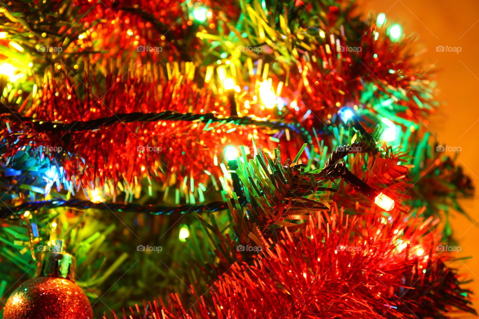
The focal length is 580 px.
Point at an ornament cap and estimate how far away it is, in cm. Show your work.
Pixel: (57, 263)
Edges: (41, 261), (75, 265)
Span in pixels = √((75 - 41)² + (265 - 261)²) = 34 px
True span ≈ 1.4 cm
Distance = focal length × true span / span in pixels = 580 × 1.4 / 34 = 23.9 cm
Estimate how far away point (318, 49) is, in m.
0.302
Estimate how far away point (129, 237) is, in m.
0.308
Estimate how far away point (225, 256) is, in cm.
23.6
